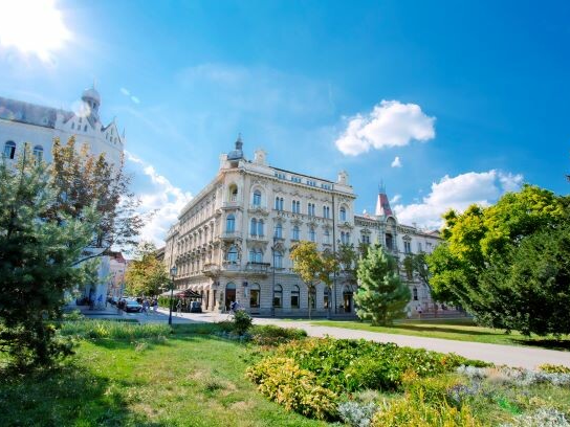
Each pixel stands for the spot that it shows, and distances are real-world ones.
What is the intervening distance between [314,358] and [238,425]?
14.5ft

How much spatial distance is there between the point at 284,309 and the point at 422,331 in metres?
22.3

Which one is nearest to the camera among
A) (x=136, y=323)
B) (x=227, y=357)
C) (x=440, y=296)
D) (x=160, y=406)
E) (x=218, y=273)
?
(x=160, y=406)

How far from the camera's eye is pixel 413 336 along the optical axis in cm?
1976

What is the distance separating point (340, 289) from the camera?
48.9 meters

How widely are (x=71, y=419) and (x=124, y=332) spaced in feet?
32.3

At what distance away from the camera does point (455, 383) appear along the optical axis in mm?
7099

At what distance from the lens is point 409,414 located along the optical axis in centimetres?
501

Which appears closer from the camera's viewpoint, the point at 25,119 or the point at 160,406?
the point at 160,406

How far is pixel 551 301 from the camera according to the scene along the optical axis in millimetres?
16345

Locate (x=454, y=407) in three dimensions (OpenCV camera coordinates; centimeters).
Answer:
(276, 318, 557)

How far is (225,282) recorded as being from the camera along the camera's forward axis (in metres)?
42.5

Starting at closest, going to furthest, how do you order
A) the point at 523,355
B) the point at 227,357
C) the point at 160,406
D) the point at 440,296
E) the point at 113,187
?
the point at 160,406 < the point at 227,357 < the point at 523,355 < the point at 113,187 < the point at 440,296

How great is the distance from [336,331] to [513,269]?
10.9 meters

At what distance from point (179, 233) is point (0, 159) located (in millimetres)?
61641

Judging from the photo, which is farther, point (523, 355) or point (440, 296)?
point (440, 296)

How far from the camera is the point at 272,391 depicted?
274 inches

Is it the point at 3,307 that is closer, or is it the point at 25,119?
the point at 3,307

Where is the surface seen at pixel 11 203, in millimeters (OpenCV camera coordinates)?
(-5821, -209, 7080)

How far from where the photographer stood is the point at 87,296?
1489 inches

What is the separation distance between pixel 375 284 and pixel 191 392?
22.8 meters

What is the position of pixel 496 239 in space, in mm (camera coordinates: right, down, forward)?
(17105, 2092, 27668)

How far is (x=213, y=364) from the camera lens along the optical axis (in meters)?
9.86
